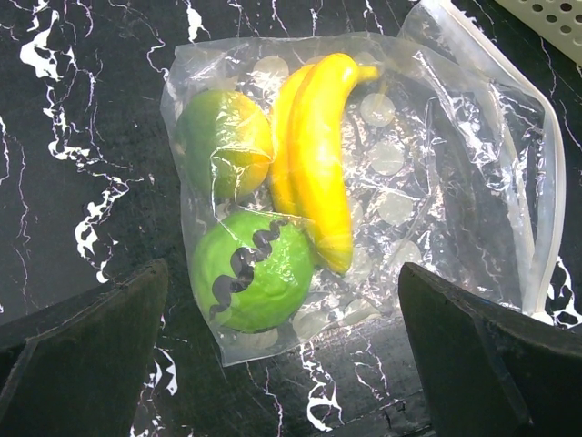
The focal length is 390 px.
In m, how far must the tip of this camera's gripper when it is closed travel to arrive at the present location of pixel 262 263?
0.087

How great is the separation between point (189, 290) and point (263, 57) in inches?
7.57

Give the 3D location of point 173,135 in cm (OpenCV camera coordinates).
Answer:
(-8.3, -5.8, 27.6)

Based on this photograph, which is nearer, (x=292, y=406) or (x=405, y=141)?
(x=292, y=406)

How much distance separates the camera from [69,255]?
0.975 ft

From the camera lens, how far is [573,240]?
334mm

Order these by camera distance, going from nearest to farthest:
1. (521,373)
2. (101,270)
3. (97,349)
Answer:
(521,373)
(97,349)
(101,270)

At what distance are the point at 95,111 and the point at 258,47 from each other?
14.0cm

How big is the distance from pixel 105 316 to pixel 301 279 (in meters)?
0.148

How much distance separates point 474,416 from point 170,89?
0.961 ft

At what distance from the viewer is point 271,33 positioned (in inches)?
12.97

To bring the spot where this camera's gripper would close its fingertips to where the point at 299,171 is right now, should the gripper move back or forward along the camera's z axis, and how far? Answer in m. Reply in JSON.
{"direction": "forward", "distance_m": 0.107}

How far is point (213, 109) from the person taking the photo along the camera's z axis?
0.823ft

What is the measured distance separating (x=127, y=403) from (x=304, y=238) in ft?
0.503

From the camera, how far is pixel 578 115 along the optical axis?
0.346 meters

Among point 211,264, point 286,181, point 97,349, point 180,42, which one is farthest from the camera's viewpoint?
point 180,42

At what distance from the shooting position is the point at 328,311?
30.9 centimetres

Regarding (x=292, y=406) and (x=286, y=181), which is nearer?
(x=286, y=181)

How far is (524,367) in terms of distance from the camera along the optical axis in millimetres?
72

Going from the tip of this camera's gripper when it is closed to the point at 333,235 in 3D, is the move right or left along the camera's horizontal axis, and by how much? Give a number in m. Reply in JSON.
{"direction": "right", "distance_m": 0.032}

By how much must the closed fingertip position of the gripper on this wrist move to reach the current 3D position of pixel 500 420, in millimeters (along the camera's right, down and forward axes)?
(46, 22, -70)

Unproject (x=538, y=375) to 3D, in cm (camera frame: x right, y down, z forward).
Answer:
(4.3, 2.7, 6.8)

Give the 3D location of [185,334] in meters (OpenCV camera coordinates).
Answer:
(-0.081, 0.089, 0.299)

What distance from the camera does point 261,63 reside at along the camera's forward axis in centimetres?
31.1

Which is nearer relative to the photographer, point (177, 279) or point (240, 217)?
point (240, 217)

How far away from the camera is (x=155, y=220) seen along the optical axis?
30.5 cm

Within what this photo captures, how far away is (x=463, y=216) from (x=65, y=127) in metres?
0.330
